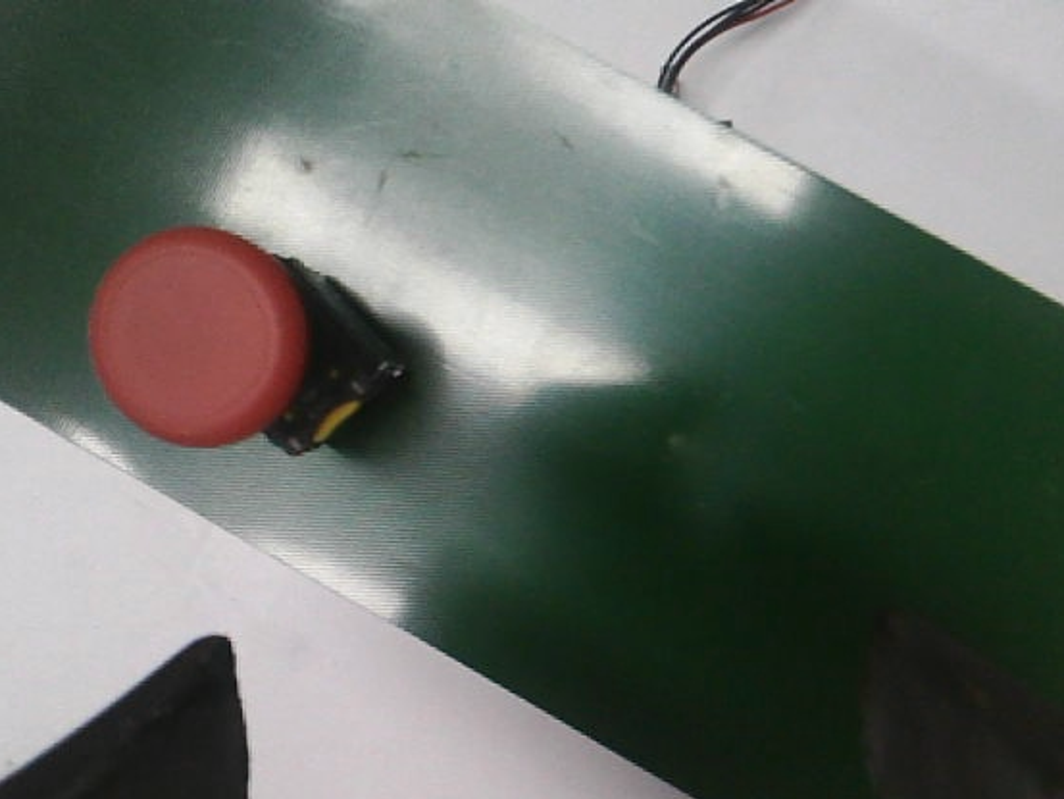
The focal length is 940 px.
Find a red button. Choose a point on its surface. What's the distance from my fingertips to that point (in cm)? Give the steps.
Where the fingertips would meet: at (568, 699), depth ≈ 11.7 cm
Red button: at (197, 322), depth ≈ 16.6 cm
Forward = object depth − fingertip depth = 16.6 − 11.7 = 4.9 cm
Right of the fingertips ≈ -6.4 cm
Down from the fingertips ≈ -5.2 cm
Straight-line distance = √(forward² + right² + down²) = √(4.9² + (-6.4)² + (-5.2)²) = 9.6 cm
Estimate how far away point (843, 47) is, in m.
0.296
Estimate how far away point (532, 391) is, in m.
0.234
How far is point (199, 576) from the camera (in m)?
0.316
